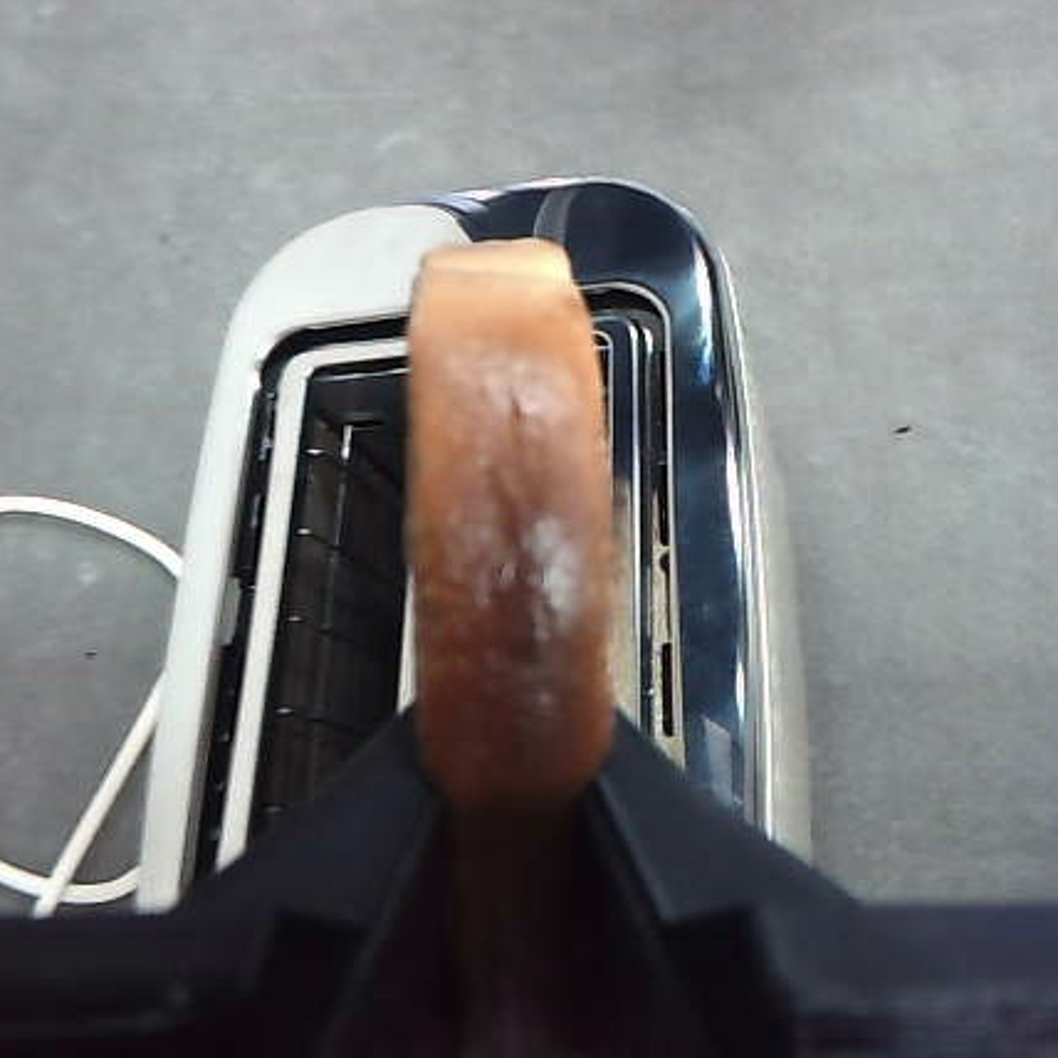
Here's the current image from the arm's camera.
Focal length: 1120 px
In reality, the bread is 1.7 cm wide.
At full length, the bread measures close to 5.4 cm.
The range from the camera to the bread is 9.1 cm.
